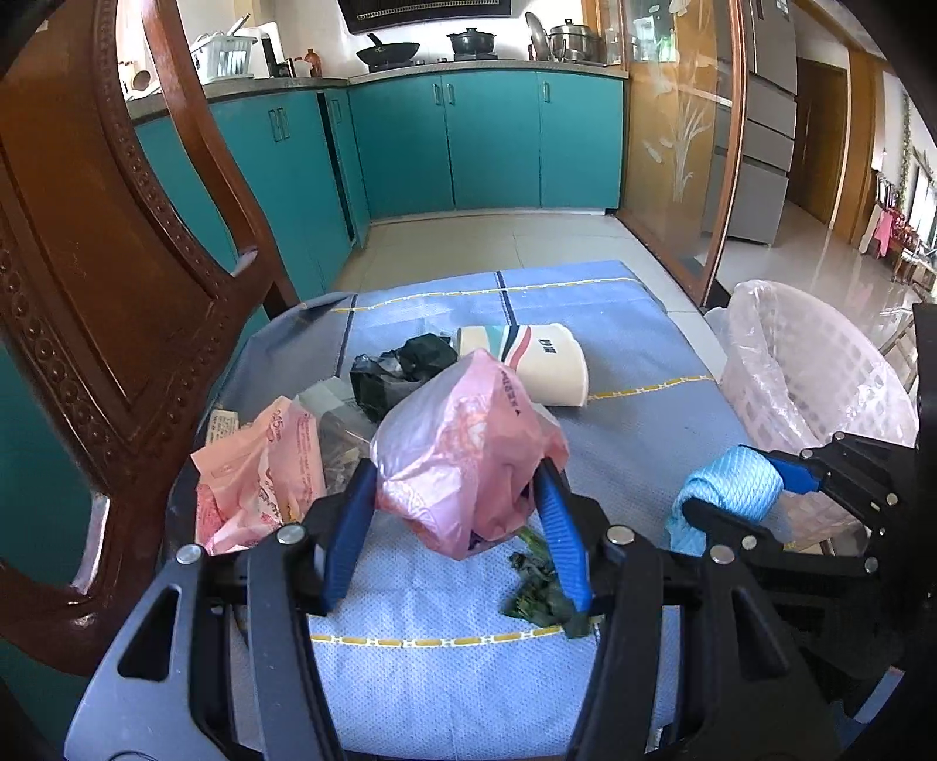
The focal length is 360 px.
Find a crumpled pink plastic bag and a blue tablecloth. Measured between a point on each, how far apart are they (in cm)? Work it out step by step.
Crumpled pink plastic bag: pixel (463, 451), depth ≈ 9.1 cm
Blue tablecloth: pixel (410, 679), depth ≈ 13.4 cm
Gap in the image plane ≈ 13.8 cm
Depth gap = 13.4 - 9.1 = 4.3 cm
Total distance = sqrt(gap in the image plane^2 + depth gap^2) = sqrt(13.8^2 + 4.3^2) = 14.5 cm
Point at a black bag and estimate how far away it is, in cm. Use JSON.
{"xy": [404, 369], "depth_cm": 24.0}
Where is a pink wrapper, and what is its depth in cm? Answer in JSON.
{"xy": [252, 469], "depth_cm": 17.0}
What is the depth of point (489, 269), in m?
1.256
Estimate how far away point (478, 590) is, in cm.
16.9
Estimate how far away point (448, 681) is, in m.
0.133
